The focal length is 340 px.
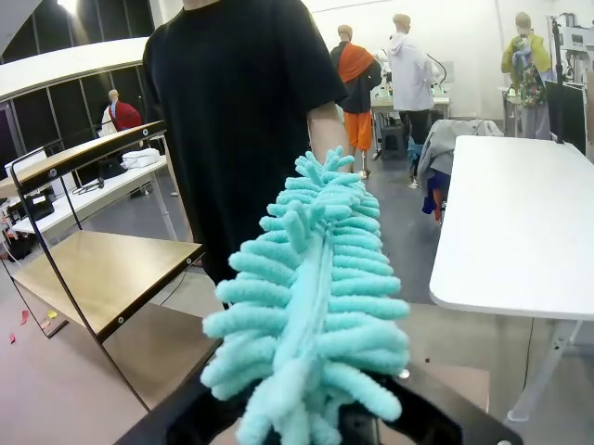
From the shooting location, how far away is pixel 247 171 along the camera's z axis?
0.659 m

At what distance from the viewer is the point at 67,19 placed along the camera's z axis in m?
3.887

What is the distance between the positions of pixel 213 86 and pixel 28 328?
715 mm

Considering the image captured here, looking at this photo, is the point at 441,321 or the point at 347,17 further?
the point at 347,17

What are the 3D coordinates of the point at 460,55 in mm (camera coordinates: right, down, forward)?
(2632, -2867, 4417)

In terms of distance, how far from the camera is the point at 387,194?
287.0 centimetres

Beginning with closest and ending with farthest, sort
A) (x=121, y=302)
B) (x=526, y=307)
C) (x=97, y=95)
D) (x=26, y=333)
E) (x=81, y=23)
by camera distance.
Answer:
1. (x=121, y=302)
2. (x=526, y=307)
3. (x=26, y=333)
4. (x=81, y=23)
5. (x=97, y=95)

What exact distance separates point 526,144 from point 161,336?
1461mm

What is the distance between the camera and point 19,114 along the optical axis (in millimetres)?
4247

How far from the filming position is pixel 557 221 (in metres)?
0.614

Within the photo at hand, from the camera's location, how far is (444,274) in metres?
0.547

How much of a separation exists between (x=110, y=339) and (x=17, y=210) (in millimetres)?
4445

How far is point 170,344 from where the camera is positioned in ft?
1.695

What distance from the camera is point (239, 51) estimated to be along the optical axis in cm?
55.5

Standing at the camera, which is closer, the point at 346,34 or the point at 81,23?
the point at 346,34

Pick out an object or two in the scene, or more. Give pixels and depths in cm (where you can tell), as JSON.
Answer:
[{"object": "duster", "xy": [316, 306]}, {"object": "shelf", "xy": [101, 268], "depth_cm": 44.7}]

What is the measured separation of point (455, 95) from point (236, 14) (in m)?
5.393

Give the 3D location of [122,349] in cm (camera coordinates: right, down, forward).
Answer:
(-31.6, 21.0, 51.6)
